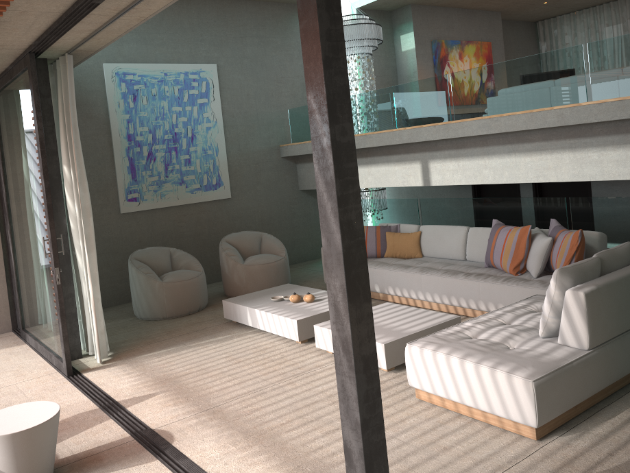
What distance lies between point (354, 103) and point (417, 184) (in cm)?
153

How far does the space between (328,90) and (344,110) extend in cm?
11

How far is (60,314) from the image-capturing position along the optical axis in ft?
17.9

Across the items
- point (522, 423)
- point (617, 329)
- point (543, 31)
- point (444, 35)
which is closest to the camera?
point (522, 423)

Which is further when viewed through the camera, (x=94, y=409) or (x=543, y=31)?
(x=543, y=31)

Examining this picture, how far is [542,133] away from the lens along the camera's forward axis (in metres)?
6.36

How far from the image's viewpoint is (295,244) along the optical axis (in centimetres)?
1002

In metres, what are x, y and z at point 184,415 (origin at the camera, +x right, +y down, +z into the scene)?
(-0.93, 1.26, 4.44)

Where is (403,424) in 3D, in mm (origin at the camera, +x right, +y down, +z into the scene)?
(554, 1175, 3956)

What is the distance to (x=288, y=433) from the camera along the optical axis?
3995 mm

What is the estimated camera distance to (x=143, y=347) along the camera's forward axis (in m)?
6.20

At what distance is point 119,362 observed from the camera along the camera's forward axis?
5.81 m

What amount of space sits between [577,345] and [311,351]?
2.39 metres

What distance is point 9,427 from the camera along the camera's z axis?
11.7 ft

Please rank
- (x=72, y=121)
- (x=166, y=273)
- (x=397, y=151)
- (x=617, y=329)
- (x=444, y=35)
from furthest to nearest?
(x=444, y=35)
(x=397, y=151)
(x=166, y=273)
(x=72, y=121)
(x=617, y=329)

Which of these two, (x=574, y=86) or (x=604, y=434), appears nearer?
(x=604, y=434)

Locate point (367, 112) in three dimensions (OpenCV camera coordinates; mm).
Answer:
(733, -1712, 8285)

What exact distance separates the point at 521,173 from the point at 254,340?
3375 mm

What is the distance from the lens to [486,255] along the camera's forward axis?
6.33m

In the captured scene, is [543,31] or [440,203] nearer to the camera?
[440,203]

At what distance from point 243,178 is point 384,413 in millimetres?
5850

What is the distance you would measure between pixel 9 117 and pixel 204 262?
363 centimetres

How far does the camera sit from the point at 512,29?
13.4 metres
